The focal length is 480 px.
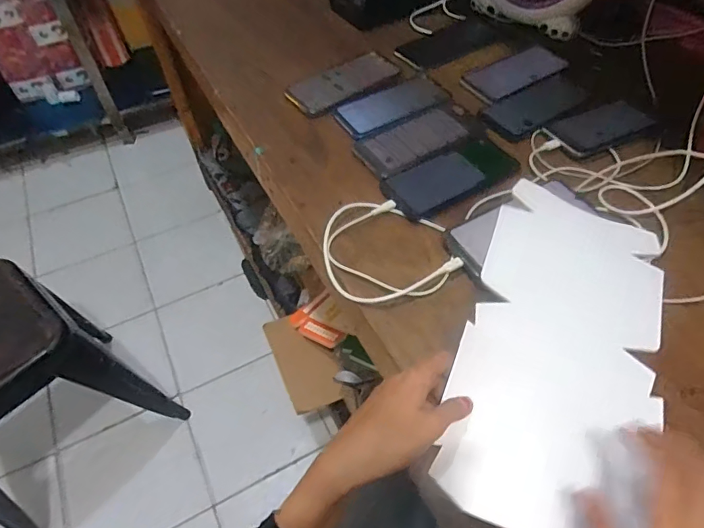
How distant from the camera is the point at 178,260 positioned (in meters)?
1.467

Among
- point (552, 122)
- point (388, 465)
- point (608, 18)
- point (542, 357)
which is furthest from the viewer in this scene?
point (608, 18)

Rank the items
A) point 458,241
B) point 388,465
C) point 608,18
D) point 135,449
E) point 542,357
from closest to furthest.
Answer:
point 388,465
point 542,357
point 458,241
point 608,18
point 135,449

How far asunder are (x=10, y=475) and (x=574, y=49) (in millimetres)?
1445

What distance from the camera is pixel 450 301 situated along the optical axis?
469 millimetres

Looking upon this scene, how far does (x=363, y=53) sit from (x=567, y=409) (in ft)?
1.878

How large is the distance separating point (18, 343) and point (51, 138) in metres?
1.071

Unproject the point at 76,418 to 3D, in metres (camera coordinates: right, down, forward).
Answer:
(-0.692, 0.390, 1.240)

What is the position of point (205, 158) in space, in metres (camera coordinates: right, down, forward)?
(-0.443, -0.320, 1.479)

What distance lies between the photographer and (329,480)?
1.064 ft

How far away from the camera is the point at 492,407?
0.389 meters

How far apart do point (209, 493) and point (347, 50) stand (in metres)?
0.958

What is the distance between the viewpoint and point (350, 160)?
0.594 metres

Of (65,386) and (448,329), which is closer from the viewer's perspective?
(448,329)

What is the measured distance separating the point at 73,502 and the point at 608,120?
129.1 cm

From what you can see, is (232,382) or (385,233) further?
(232,382)

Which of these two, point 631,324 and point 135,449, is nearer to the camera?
point 631,324

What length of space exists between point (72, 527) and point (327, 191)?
100.1 centimetres

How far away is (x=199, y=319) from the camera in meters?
1.401

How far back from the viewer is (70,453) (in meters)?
1.154

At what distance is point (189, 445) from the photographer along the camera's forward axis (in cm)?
115.2

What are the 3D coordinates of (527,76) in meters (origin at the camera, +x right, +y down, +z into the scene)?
(0.253, -0.271, 0.673)

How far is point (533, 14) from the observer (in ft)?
2.389
